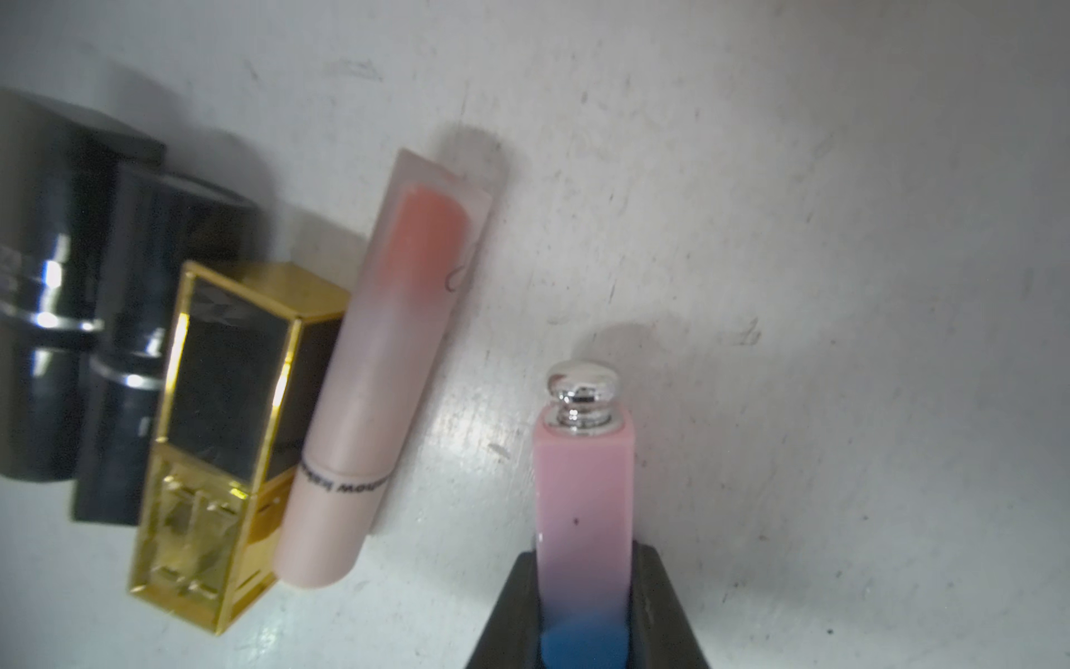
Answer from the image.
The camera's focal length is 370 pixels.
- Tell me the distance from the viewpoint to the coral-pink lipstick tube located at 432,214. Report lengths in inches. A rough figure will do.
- Around 3 inches.
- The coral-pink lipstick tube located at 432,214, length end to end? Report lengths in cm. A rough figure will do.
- Around 9 centimetres long.
